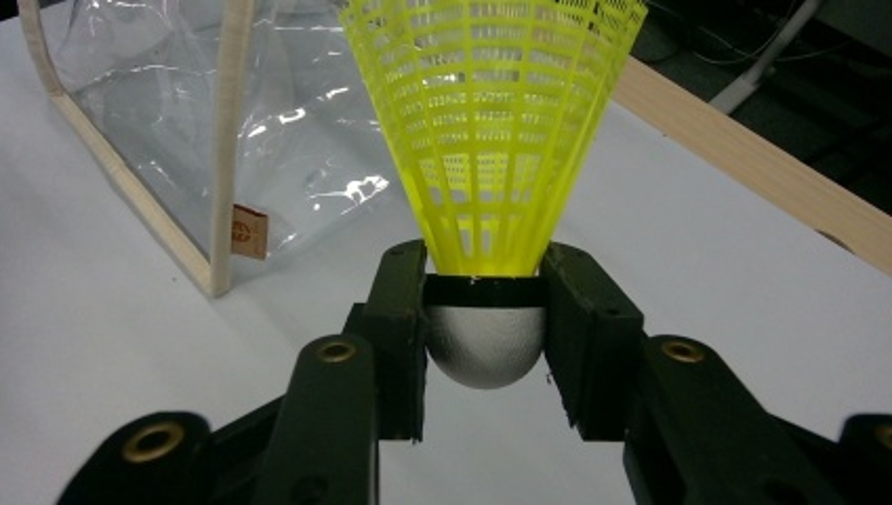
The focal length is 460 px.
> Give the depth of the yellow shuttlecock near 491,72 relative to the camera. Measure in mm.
80mm
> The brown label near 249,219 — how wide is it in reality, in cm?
1.7cm
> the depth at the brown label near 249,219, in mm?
224mm
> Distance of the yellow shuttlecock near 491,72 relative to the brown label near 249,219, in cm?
17.9cm
